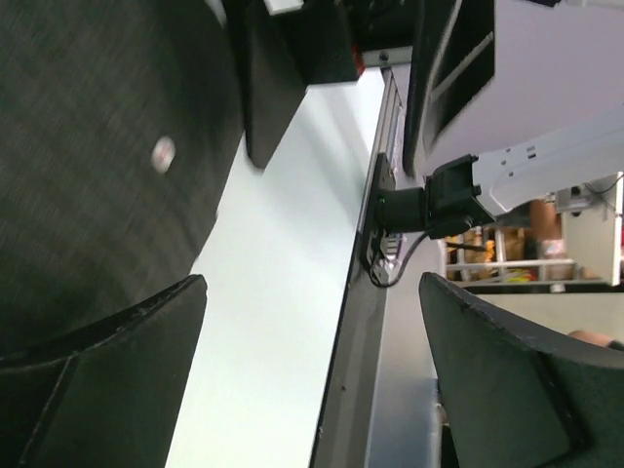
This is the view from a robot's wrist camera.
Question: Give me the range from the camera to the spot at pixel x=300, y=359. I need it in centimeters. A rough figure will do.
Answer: 33 centimeters

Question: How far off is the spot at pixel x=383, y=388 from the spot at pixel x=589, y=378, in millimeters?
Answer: 493 millimeters

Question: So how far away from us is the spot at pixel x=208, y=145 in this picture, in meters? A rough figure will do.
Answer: 0.22 meters

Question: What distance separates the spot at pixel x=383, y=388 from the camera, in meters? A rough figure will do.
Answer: 0.51 meters

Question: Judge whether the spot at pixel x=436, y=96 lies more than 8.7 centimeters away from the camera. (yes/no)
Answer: Yes

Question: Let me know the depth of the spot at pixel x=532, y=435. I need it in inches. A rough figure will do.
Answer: 3 inches

